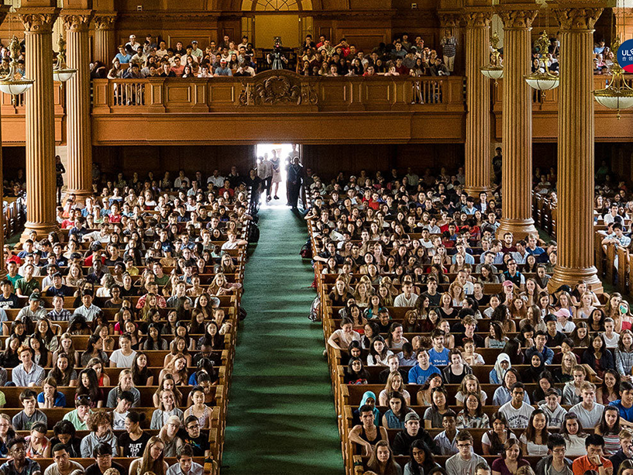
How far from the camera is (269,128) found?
26667 mm

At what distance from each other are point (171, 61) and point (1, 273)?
40.1 ft

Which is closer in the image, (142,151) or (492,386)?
(492,386)

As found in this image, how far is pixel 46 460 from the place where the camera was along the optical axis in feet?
30.1

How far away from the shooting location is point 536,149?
3079cm

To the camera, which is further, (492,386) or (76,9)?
(76,9)

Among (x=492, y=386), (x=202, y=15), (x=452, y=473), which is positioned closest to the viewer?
(x=452, y=473)

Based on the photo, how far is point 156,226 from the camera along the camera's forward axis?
20144 mm

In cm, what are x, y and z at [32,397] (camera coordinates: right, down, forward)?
(-277, 156, 1007)

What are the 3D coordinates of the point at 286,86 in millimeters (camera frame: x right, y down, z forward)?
(-776, -3878, 26528)

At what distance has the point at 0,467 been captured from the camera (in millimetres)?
8942

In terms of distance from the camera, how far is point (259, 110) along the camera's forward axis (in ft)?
87.2

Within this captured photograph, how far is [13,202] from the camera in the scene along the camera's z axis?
25.5 meters

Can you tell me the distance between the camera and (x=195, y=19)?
99.7 feet

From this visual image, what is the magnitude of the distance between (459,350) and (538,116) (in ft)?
51.7

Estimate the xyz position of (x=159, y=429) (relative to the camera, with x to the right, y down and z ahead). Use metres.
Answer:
(-1.52, 1.86, 10.00)

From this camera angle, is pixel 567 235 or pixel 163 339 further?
pixel 567 235

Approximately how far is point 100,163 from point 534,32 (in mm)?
13194

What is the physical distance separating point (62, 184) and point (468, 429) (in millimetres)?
21992

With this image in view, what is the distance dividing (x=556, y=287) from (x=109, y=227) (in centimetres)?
838

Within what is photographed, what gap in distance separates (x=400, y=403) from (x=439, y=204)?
13.1 metres

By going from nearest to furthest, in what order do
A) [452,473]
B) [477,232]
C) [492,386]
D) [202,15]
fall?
[452,473] < [492,386] < [477,232] < [202,15]

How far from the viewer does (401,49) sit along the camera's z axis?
28682 millimetres
